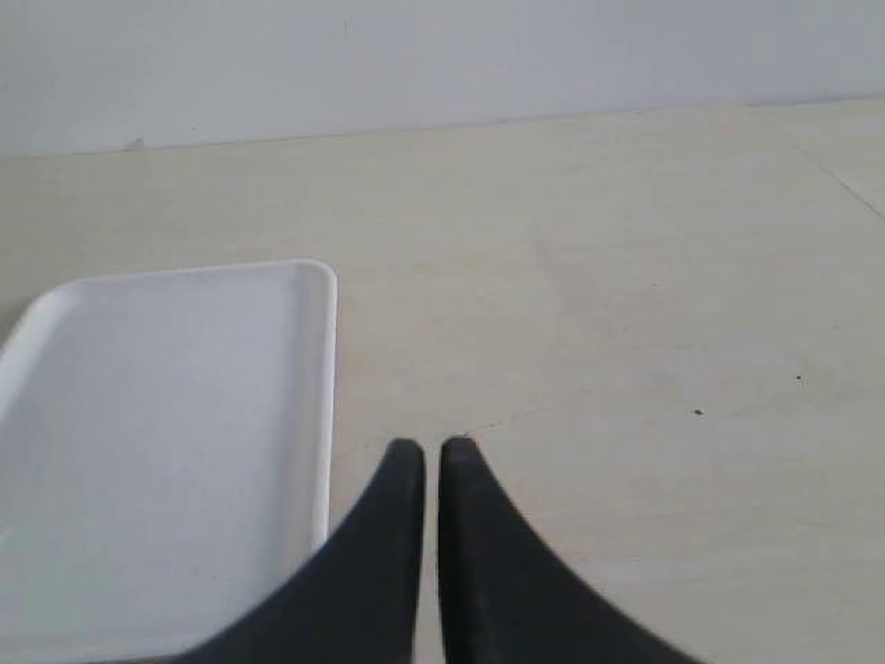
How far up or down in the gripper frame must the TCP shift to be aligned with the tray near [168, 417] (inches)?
Down 4.3 inches.
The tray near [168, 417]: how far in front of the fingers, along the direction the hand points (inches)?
8.5 inches.
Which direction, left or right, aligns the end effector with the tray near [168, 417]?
Left.
